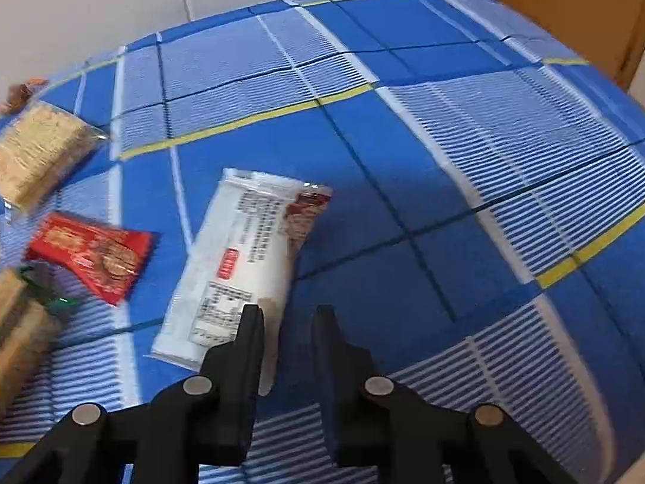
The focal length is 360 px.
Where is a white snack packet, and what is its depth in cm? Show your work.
Pixel: (247, 255)
Opposite edges: (187, 261), (289, 290)
Span in the image = sqrt((289 - 187)^2 + (290 - 261)^2) = 106 px
True span: about 4.4 cm
Distance = focal length * true span / span in the image = 360 * 4.4 / 106 = 14.9 cm
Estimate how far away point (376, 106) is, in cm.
21.4
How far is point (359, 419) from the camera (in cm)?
6.8
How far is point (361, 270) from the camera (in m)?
0.15
